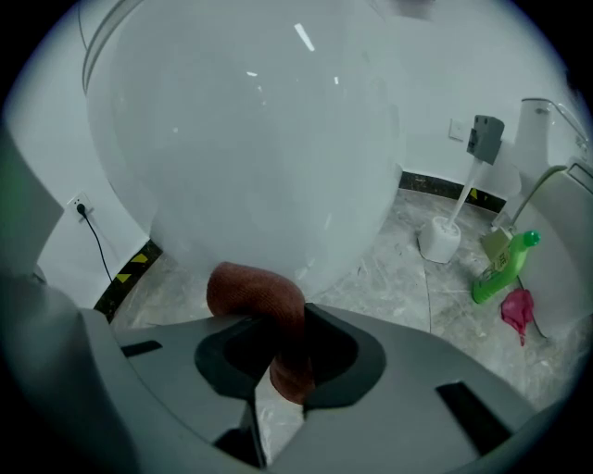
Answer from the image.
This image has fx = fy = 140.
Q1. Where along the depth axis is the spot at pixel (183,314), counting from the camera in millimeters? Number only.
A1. 306

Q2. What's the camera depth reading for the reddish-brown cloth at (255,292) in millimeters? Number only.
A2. 91

